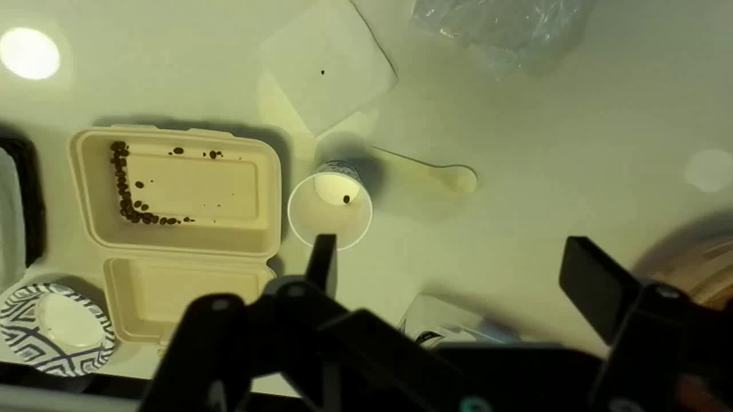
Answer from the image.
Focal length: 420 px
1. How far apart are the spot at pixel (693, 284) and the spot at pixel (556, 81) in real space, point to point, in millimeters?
About 275 millimeters, straight-line.
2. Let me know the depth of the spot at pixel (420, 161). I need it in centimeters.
Depth: 52.9 centimeters.
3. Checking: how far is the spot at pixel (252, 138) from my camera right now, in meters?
The spot at pixel (252, 138) sits about 0.521 meters away.
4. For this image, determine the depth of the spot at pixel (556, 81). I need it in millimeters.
I'd say 493 millimeters.
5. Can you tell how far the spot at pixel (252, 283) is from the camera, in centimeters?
About 58.5 centimeters.
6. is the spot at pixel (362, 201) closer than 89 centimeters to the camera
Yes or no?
yes
